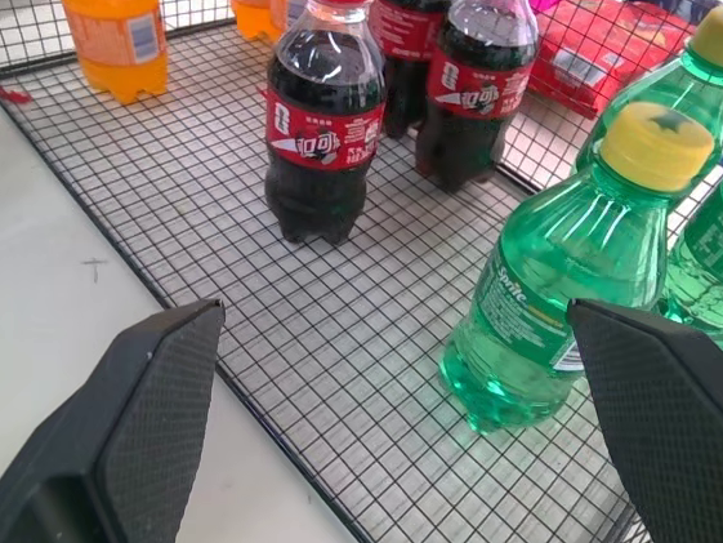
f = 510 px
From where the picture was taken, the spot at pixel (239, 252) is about thirty-one centimetres away.
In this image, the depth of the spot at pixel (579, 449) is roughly twenty-six centimetres.
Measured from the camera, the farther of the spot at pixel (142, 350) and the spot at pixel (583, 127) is the spot at pixel (583, 127).
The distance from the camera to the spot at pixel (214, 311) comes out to nine centimetres.
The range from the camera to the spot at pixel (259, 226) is thirty-three centimetres.
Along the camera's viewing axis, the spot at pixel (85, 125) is thirty-six centimetres out.
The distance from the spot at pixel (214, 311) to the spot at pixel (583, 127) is forty-three centimetres.
